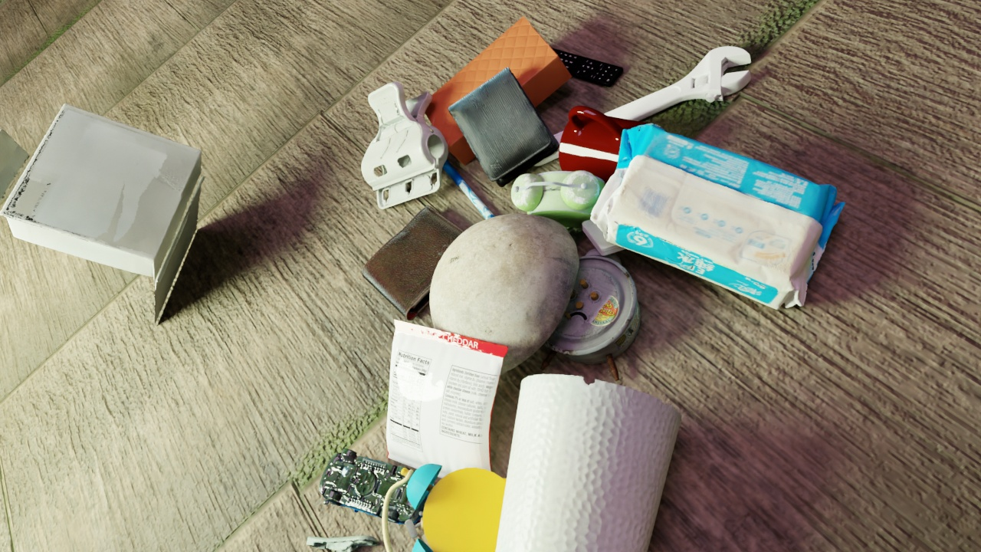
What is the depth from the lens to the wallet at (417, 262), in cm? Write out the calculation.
Edge pixels: (454, 224), (384, 297)
Actual size across the view ≈ 11.8 cm
Size in the image = √((454 - 384)² + (297 - 224)²) = 101 px
Focal length ≈ 700 px
Depth = focal length × actual size / size in the image = 700 × 11.8 / 101 = 81.8 cm
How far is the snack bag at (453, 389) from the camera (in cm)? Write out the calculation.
Edge pixels: (442, 330), (442, 477)
Actual size across the view ≈ 13.9 cm
Size in the image = 477 - 330 = 147 px
Depth = focal length × actual size / size in the image = 700 × 13.9 / 147 = 66.2 cm
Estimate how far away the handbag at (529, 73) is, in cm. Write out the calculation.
Edge pixels: (444, 137), (550, 46)
Actual size across the view ≈ 17.8 cm
Size in the image = √((550 - 444)² + (137 - 46)²) = 140 px
Depth = focal length × actual size / size in the image = 700 × 17.8 / 140 = 89.0 cm
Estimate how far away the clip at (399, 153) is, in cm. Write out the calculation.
Edge pixels: (393, 81), (393, 206)
Actual size across the view ≈ 15.5 cm
Size in the image = 206 - 81 = 125 px
Depth = focal length × actual size / size in the image = 700 × 15.5 / 125 = 86.8 cm
